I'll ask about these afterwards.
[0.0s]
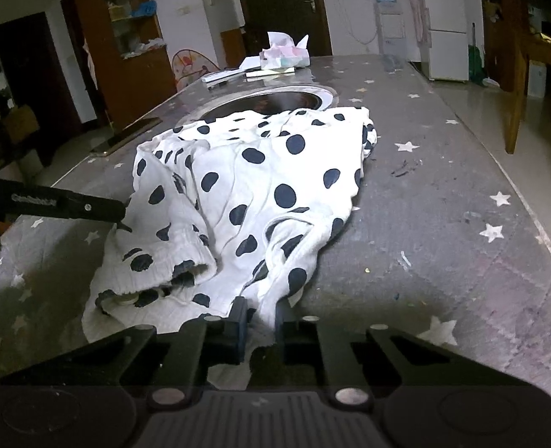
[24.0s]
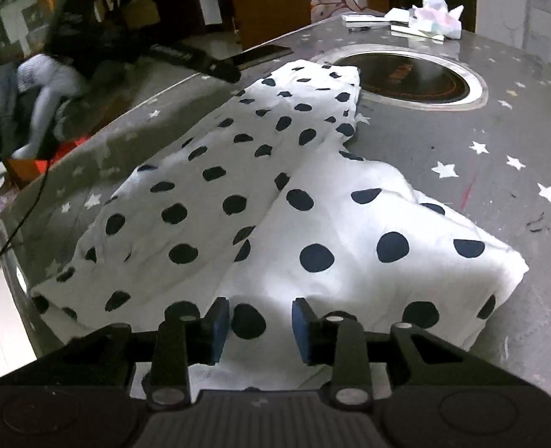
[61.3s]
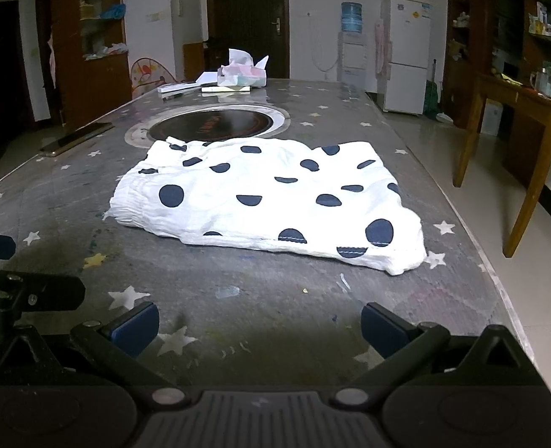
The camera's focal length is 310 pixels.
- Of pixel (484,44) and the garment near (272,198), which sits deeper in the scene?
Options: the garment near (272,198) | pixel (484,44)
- pixel (484,44)
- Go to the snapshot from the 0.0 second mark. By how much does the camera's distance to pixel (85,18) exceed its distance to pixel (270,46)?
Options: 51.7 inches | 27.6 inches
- 51.7 inches
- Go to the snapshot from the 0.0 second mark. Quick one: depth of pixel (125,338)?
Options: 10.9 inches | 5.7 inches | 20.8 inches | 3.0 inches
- 3.0 inches
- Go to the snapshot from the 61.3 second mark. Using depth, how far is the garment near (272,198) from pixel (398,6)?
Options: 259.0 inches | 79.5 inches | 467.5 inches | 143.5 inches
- 143.5 inches
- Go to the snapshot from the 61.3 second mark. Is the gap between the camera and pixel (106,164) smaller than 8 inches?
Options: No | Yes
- No
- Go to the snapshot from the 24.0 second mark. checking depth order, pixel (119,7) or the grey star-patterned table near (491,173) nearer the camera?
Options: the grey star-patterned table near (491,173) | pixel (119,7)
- the grey star-patterned table near (491,173)
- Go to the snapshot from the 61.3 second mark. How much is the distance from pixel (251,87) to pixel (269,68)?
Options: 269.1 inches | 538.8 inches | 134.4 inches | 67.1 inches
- 134.4 inches
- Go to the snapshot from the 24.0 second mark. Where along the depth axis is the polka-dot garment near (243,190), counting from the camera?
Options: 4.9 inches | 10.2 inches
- 10.2 inches
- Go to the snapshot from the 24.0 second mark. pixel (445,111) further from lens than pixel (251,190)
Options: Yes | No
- Yes
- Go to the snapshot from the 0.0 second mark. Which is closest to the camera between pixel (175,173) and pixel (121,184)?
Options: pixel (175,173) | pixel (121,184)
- pixel (175,173)
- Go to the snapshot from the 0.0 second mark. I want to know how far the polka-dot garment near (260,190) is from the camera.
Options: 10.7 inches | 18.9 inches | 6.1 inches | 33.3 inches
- 10.7 inches
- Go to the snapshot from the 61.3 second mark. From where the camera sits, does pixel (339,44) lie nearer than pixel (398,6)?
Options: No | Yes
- No
